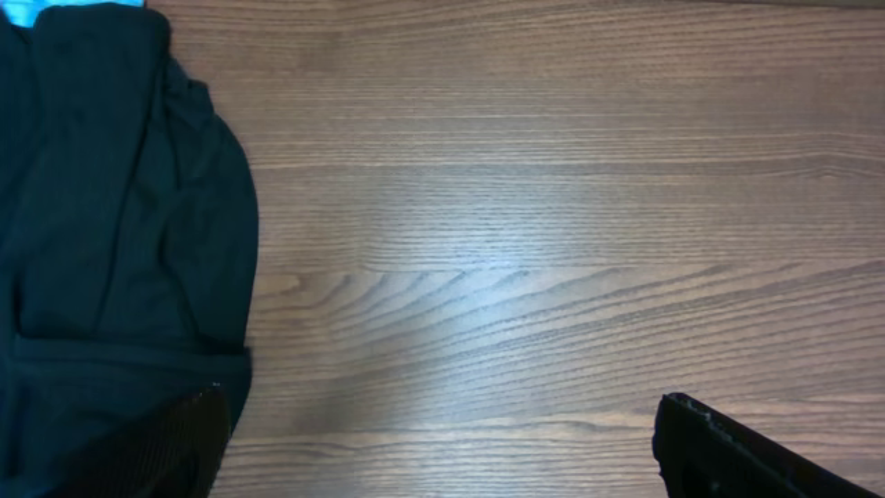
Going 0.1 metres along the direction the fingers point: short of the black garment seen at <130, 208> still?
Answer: Yes
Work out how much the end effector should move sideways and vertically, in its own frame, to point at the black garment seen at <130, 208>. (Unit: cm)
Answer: Go 22.3 centimetres left and 4.1 centimetres down.
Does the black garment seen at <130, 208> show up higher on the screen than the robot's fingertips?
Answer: Yes.
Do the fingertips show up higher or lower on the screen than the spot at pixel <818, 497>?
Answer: In the shot, the fingertips appear higher than the spot at pixel <818, 497>.
